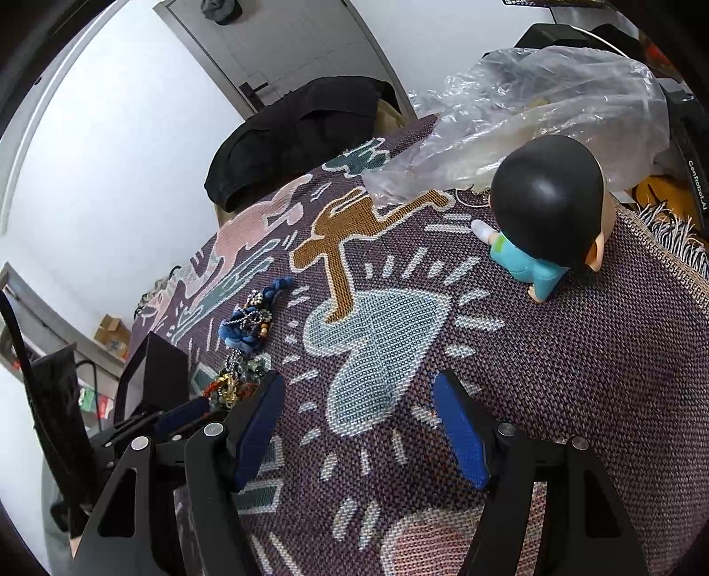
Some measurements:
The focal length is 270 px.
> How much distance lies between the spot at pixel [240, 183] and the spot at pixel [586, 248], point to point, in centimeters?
63.8
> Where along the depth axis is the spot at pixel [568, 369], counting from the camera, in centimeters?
10.5
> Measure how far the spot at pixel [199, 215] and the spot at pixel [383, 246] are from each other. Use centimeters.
176.3
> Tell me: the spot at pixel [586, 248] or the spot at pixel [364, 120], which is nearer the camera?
spot at pixel [586, 248]
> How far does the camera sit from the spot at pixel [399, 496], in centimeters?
11.1
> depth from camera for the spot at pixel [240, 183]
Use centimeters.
53.9
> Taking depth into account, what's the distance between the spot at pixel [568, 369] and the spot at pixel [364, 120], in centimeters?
55.9
